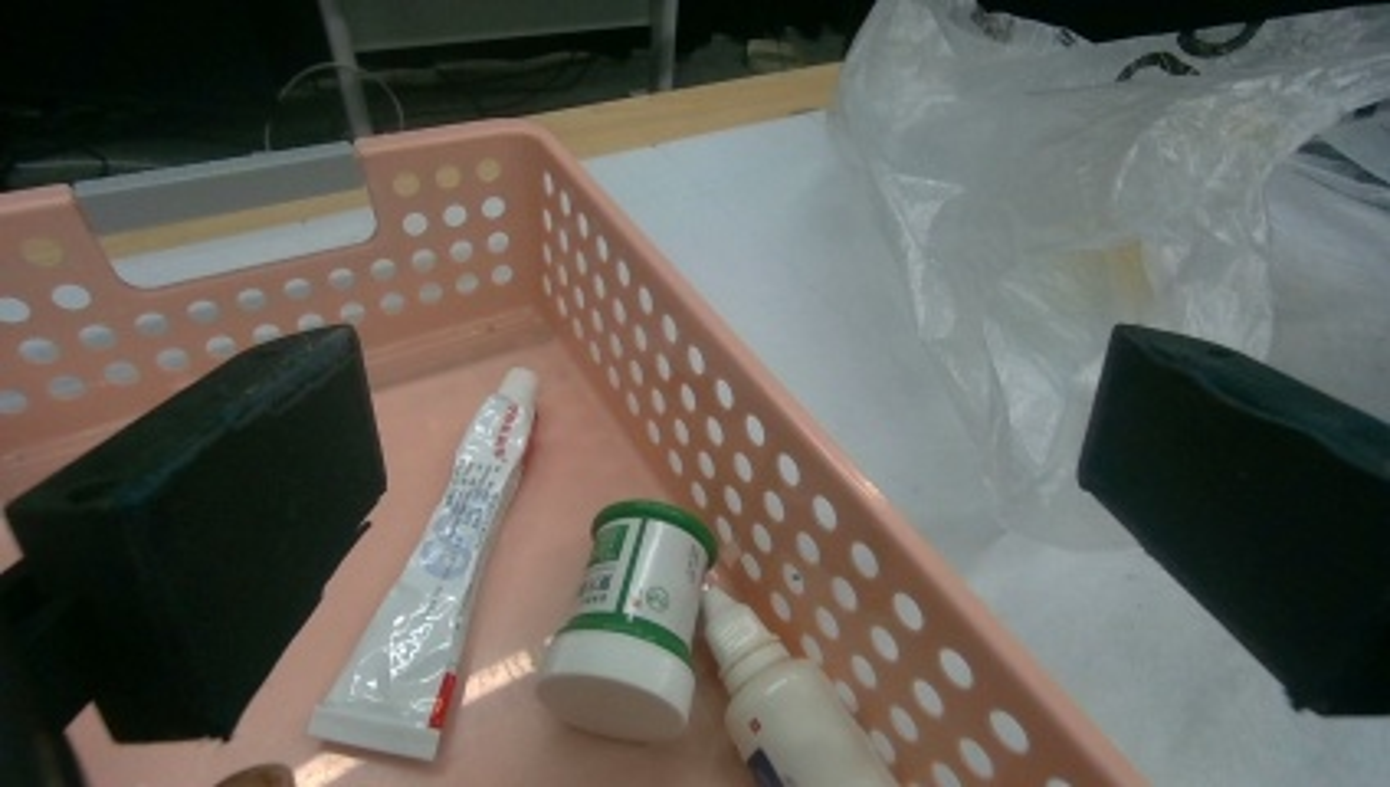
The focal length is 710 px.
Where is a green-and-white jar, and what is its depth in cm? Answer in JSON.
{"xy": [631, 618], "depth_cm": 18.2}
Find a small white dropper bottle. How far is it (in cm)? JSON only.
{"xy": [785, 703], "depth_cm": 18.0}
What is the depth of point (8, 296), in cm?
21.1
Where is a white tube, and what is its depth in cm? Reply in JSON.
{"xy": [440, 555], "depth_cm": 21.2}
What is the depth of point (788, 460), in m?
0.183
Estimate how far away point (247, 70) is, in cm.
144.3
